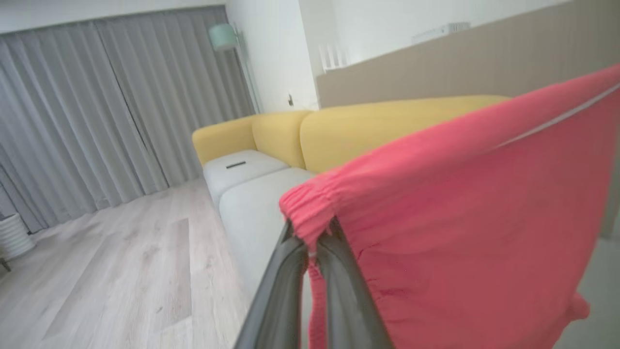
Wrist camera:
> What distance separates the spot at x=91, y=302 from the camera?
4.0 ft
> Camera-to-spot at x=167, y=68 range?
9.5 ft
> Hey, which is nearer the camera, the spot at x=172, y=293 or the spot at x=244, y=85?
The spot at x=172, y=293
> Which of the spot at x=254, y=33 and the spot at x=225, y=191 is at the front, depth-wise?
The spot at x=225, y=191
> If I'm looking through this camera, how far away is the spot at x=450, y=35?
2.7 ft
